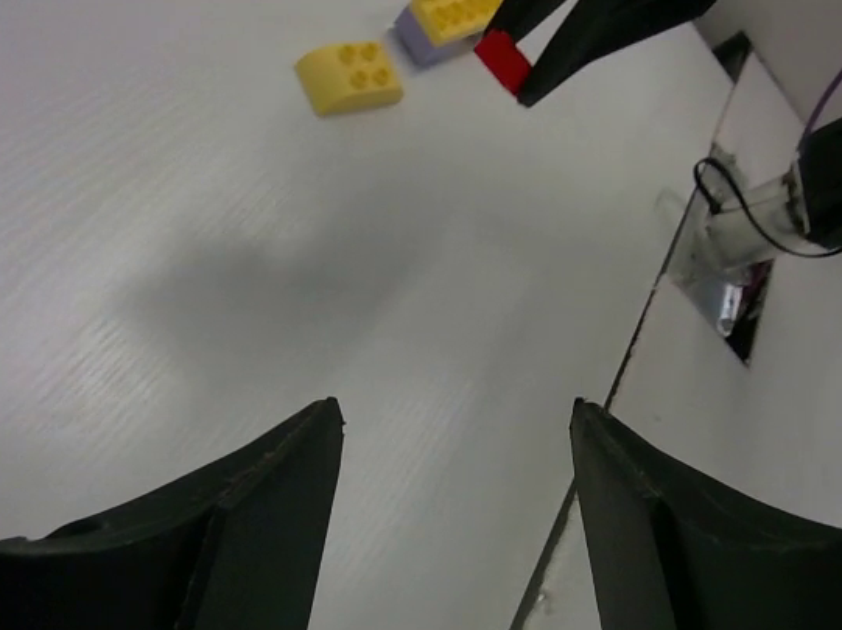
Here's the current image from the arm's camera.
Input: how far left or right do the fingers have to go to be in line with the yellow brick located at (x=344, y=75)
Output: Left 2.7 inches.
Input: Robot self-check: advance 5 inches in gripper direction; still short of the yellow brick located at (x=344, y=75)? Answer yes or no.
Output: Yes.
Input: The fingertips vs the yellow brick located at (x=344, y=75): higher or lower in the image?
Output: Lower.
